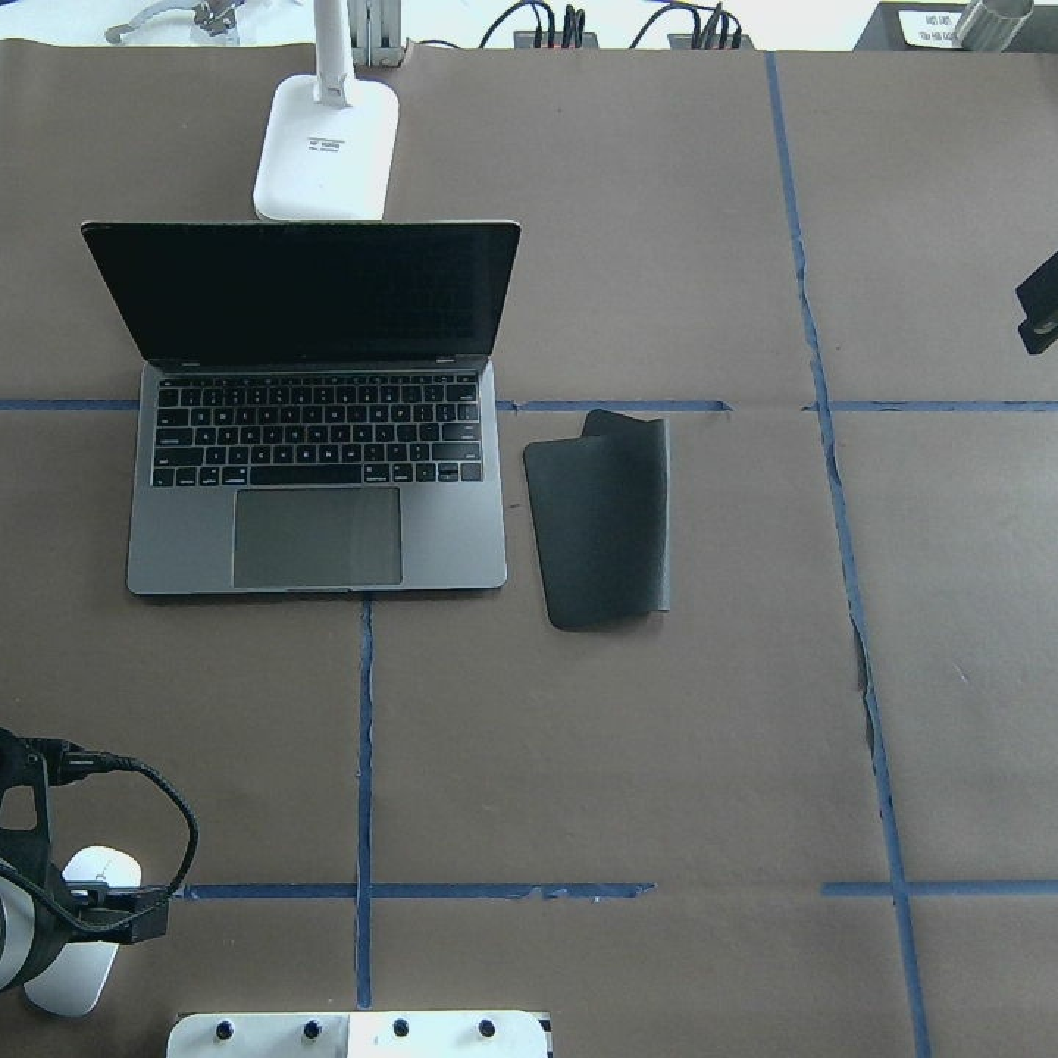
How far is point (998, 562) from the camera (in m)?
0.852
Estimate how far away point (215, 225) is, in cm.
94.9
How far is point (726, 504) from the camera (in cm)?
86.6
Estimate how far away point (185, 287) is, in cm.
91.6
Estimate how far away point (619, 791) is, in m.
0.787
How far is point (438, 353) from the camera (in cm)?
90.2
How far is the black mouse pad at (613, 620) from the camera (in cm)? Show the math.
Endpoints: (557, 629), (669, 610)
True span ≈ 9.0 cm
Span in pixels = √((669 − 557)² + (629 − 610)²) = 114 px
Focal length ≈ 1030 px
Distance from the camera = focal length × true span / span in pixels = 1030 × 9.0 / 114 = 81.3 cm
